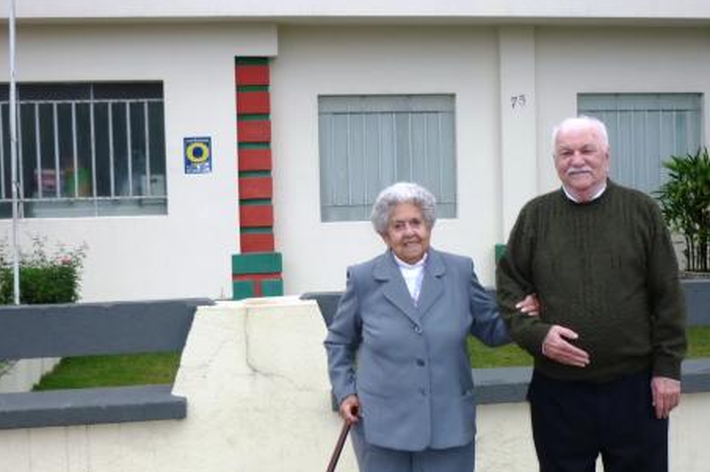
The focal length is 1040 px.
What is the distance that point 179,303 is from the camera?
4813 mm

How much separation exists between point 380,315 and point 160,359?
6.13 metres

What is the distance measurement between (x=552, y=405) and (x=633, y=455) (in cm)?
31

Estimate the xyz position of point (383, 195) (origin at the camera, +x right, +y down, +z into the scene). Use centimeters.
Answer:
(10, -14, 352)

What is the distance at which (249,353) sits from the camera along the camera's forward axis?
470 centimetres

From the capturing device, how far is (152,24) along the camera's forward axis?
11.0 m

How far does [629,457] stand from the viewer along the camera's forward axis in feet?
11.4

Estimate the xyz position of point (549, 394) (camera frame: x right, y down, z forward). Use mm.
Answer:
(660, 538, 3543)

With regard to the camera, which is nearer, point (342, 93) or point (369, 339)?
point (369, 339)

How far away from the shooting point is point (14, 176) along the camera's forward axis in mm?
9507

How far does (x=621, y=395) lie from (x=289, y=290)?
8.38m

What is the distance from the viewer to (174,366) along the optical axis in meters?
8.87

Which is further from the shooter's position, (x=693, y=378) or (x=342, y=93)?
(x=342, y=93)

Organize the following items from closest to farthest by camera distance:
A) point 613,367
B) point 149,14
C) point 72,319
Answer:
point 613,367, point 72,319, point 149,14

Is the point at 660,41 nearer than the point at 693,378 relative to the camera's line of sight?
No

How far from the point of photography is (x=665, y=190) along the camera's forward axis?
38.1ft

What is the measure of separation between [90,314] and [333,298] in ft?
3.60

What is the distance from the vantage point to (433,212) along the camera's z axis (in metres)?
3.57

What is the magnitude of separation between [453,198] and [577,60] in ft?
7.01

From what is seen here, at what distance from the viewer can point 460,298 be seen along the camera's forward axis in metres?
3.55

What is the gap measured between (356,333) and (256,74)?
7.89 meters

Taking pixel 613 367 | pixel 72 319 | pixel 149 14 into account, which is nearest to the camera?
pixel 613 367

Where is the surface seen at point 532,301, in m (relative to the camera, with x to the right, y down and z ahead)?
(0.60, 0.22, 3.51)
